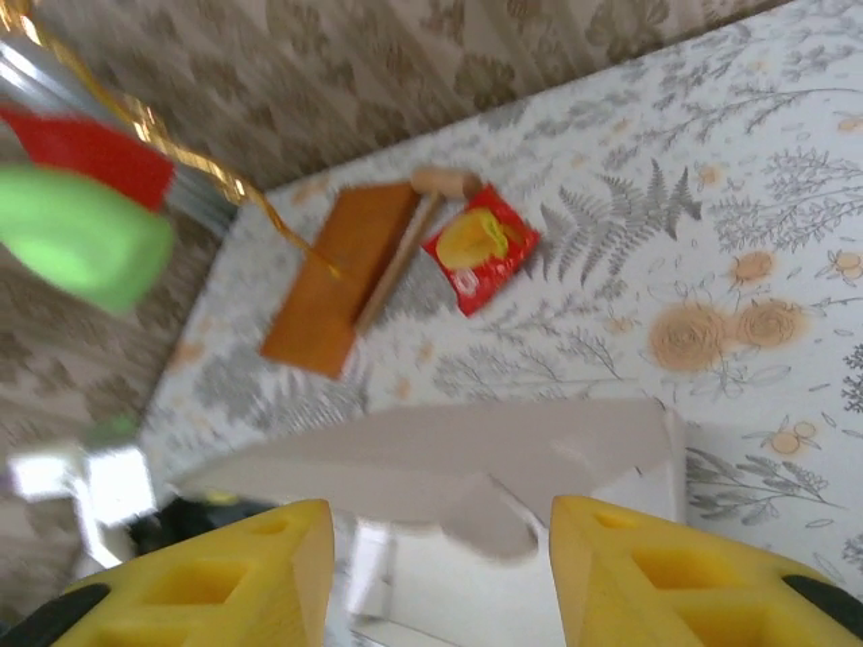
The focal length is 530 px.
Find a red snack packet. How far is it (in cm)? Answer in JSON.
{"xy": [480, 248], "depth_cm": 43.0}
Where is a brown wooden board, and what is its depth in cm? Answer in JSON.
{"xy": [313, 336], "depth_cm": 50.1}
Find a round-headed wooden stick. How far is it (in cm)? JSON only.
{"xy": [441, 182], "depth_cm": 48.6}
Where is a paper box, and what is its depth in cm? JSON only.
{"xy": [483, 589], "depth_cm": 31.1}
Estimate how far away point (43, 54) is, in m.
0.627
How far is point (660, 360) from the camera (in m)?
0.316
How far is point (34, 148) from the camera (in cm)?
41.9
